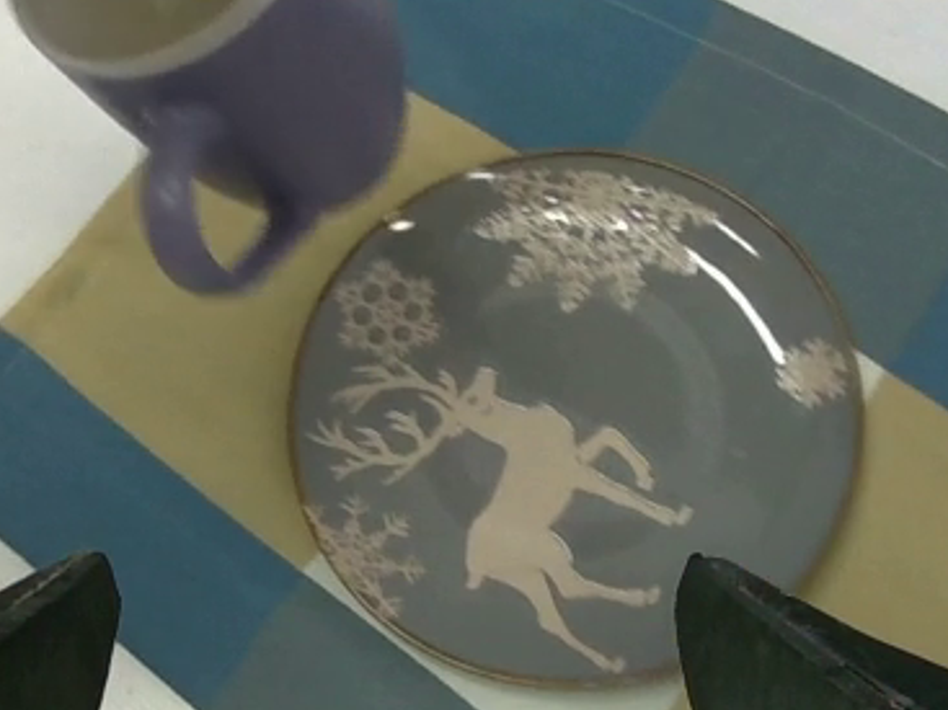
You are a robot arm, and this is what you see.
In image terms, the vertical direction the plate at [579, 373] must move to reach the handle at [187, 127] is up.
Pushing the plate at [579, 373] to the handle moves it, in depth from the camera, closer
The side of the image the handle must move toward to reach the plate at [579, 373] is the right.
